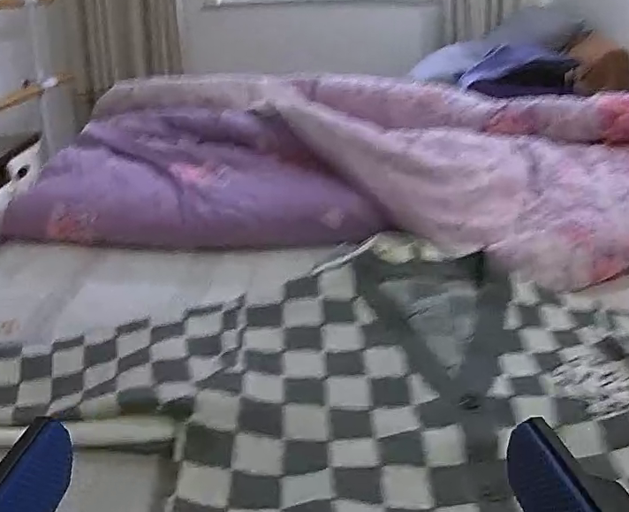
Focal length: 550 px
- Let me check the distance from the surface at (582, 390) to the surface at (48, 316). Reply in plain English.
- Roughly 27.7 inches in a straight line.
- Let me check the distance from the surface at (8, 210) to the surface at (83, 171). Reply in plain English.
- Roughly 6.9 inches in a straight line.
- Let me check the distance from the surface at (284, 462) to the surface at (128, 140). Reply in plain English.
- Roughly 38.4 inches in a straight line.
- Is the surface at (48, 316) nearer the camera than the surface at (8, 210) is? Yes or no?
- Yes
